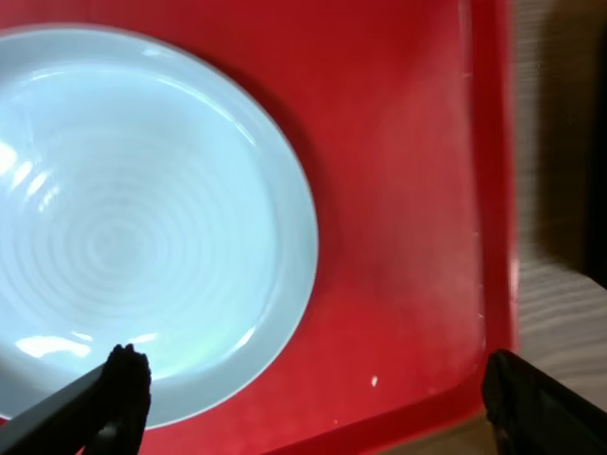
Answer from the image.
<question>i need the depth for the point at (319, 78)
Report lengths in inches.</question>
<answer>7.9 in</answer>
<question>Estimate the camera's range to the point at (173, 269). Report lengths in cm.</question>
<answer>21.1 cm</answer>
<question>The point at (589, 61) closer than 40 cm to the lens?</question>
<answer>Yes</answer>
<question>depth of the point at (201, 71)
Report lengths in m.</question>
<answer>0.182 m</answer>
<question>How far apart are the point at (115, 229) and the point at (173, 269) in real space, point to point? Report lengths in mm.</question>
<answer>34 mm</answer>
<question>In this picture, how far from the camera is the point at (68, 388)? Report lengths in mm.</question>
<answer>75 mm</answer>
